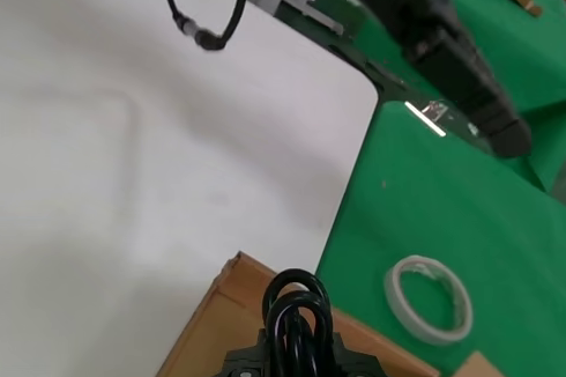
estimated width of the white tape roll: 3.6 inches
